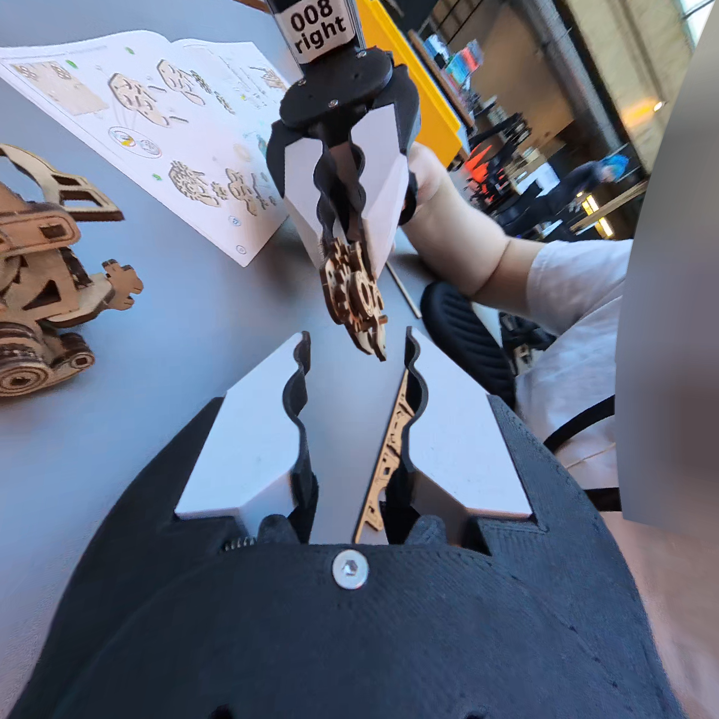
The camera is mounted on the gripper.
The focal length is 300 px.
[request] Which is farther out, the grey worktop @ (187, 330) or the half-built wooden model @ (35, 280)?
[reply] grey worktop
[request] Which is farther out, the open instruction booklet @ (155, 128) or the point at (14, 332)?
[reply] open instruction booklet @ (155, 128)
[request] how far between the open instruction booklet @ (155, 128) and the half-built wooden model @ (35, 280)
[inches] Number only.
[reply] 6.6
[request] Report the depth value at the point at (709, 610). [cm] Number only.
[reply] 17.4
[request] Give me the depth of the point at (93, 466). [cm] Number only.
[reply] 10.4
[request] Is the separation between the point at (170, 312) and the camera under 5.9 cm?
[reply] No
